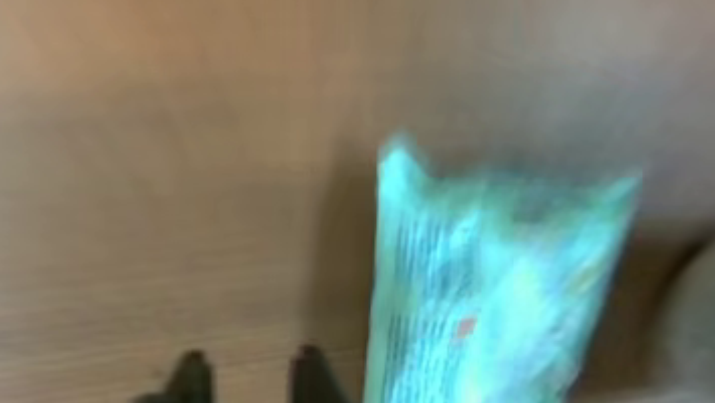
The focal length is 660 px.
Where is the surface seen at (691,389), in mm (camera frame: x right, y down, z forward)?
(127, 72, 279)

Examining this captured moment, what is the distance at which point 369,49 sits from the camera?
222 millimetres

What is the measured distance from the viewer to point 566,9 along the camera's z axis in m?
0.245

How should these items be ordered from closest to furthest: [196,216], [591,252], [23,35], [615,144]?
[23,35], [196,216], [591,252], [615,144]

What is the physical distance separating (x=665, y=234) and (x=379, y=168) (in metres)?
0.124

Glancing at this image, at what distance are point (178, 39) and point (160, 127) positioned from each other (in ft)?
0.095

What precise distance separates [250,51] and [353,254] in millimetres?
79

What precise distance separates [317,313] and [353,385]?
0.104 ft

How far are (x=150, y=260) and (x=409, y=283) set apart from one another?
3.32 inches

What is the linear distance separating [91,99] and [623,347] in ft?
0.735

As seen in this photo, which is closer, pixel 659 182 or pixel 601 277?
pixel 601 277

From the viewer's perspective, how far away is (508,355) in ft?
0.743

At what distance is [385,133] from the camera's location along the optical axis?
0.230 meters

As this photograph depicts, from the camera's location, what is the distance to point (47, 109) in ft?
0.623

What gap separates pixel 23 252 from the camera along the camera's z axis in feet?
0.640

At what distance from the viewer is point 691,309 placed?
273 mm

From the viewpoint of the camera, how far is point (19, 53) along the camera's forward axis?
0.184 metres

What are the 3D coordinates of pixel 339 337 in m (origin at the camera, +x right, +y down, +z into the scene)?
(-0.008, 0.048, 0.238)

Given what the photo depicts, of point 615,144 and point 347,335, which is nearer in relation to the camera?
point 347,335

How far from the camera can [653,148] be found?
26.8 centimetres

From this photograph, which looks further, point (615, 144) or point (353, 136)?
point (615, 144)

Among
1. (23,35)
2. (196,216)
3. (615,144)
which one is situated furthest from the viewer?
(615,144)

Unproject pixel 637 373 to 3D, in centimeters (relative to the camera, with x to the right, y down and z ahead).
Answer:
(11.0, 6.8, 28.6)
